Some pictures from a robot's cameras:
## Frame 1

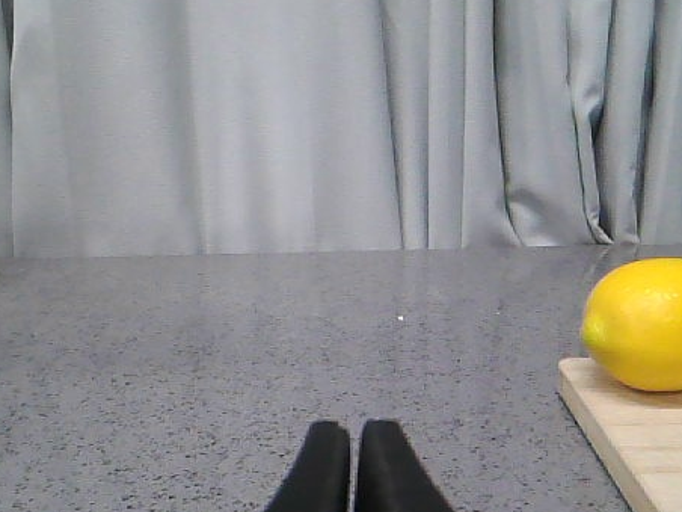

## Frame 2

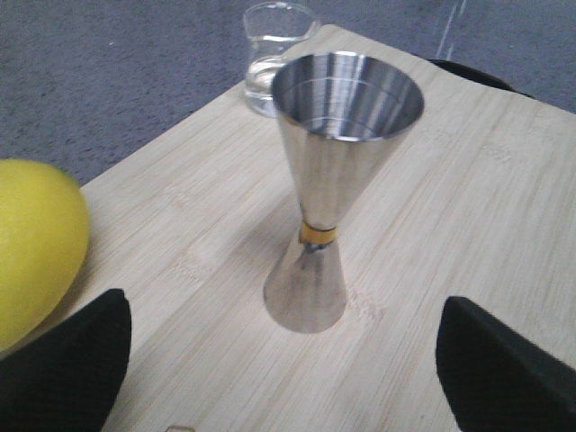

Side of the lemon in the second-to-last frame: right.
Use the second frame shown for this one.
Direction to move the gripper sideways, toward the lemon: left.
